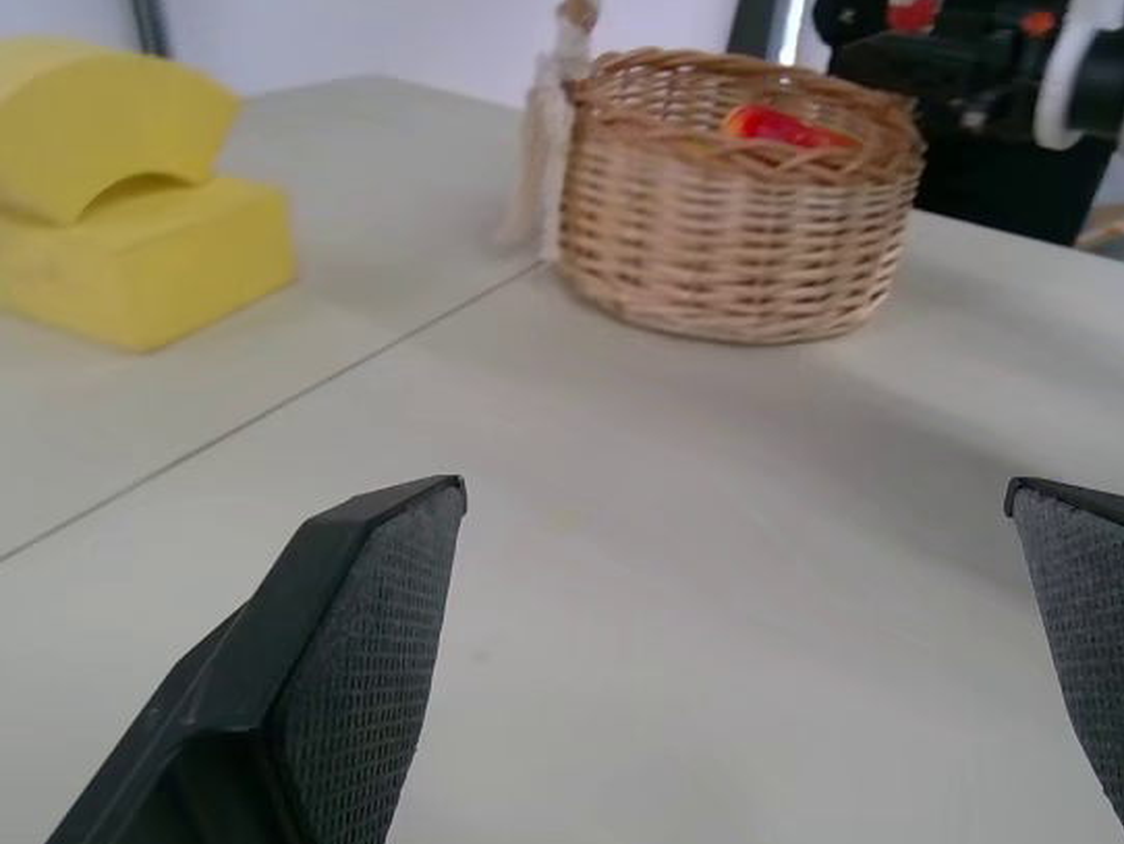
- how wide the basket is?
a: 91 millimetres b: 179 millimetres c: 46 millimetres
- b: 179 millimetres
- distance camera the basket
a: 107 millimetres b: 378 millimetres c: 57 millimetres d: 201 millimetres
- b: 378 millimetres
